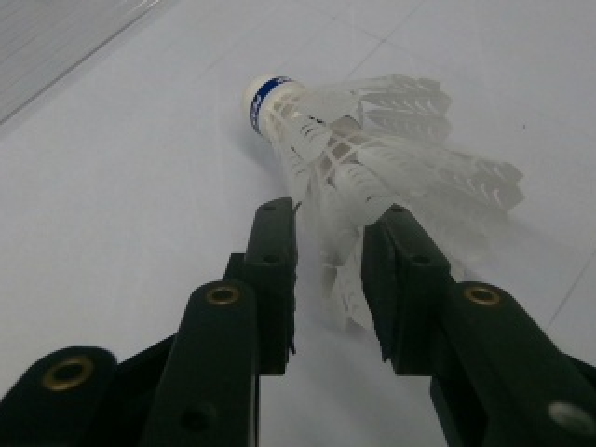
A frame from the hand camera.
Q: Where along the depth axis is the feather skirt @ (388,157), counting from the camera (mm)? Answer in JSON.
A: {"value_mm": 117}
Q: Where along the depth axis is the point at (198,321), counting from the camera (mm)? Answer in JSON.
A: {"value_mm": 65}
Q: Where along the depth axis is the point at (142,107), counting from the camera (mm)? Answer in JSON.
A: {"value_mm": 195}
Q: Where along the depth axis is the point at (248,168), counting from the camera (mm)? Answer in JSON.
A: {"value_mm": 172}
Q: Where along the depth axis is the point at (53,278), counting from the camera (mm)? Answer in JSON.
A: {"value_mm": 161}
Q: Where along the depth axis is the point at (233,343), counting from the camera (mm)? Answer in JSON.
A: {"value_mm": 61}
